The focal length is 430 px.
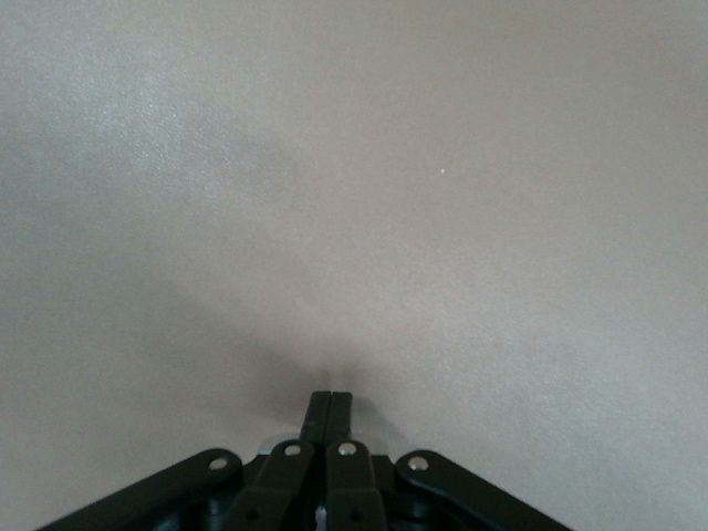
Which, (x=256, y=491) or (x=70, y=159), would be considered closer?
(x=256, y=491)

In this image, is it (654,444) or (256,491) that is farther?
(654,444)

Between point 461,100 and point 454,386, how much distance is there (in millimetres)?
114

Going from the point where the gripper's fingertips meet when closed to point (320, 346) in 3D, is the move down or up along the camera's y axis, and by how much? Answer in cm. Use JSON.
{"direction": "up", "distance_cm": 3.2}

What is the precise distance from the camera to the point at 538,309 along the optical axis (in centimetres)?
17.2

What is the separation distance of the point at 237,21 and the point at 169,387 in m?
0.14

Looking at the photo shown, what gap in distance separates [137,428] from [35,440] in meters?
0.04

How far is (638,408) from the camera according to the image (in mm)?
176

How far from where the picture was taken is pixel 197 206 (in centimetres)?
16.3

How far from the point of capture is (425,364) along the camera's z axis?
6.68 inches

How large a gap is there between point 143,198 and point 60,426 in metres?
0.09

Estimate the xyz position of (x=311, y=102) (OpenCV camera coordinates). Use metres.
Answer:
(-0.018, -0.065, 0.165)

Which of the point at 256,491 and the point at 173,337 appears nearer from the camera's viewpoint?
the point at 256,491

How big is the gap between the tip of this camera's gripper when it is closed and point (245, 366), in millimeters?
41

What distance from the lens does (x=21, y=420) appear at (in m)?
0.16

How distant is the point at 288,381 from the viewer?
16.6 centimetres

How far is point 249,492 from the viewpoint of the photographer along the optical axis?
0.304 ft

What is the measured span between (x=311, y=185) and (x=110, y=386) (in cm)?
10.9

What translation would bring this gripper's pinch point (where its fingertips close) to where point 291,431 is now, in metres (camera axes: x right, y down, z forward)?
(-0.015, 0.001, 0.002)

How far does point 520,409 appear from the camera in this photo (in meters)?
0.17

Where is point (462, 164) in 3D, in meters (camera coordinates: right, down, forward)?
(0.042, -0.042, 0.169)

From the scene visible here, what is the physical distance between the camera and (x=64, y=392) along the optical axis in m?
0.16

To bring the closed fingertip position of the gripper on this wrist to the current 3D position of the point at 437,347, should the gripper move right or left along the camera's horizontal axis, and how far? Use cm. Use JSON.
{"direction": "right", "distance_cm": 4.2}

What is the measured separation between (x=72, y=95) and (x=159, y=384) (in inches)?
4.47

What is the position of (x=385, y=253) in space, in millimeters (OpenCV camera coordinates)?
(11, -6, 168)
